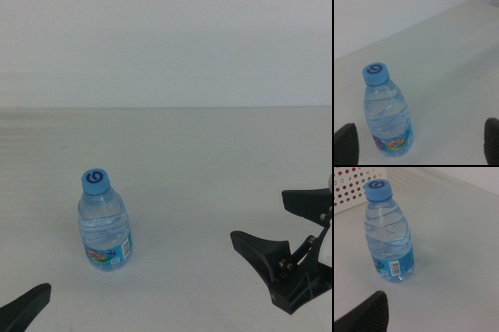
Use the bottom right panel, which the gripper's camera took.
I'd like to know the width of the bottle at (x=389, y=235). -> The estimated width of the bottle at (x=389, y=235) is 6.0cm.
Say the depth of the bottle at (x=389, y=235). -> As far as I can tell, the bottle at (x=389, y=235) is 28.2cm from the camera.
